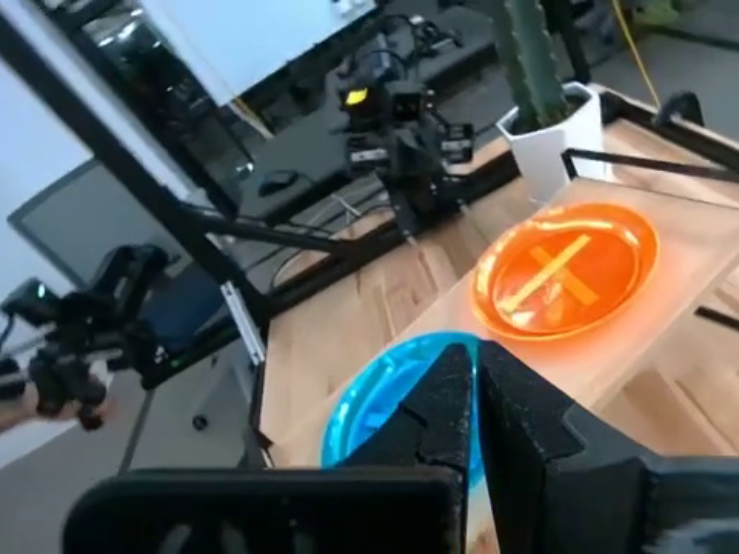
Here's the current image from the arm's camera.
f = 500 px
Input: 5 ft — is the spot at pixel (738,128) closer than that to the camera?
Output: Nope
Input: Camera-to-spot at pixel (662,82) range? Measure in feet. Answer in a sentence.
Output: By my estimate, the spot at pixel (662,82) is 8.3 ft from the camera.
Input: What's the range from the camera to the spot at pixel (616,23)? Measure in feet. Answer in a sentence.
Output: The z-distance from the camera to the spot at pixel (616,23) is 10.0 ft.
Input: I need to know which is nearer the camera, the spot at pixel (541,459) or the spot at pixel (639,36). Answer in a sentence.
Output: Comparing the spot at pixel (541,459) and the spot at pixel (639,36), the smaller distance from the camera belongs to the spot at pixel (541,459).
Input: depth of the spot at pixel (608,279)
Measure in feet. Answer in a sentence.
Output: The depth of the spot at pixel (608,279) is 1.2 ft.
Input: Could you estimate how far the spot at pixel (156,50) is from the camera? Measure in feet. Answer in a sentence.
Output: The spot at pixel (156,50) appears at a camera distance of 11.1 ft.
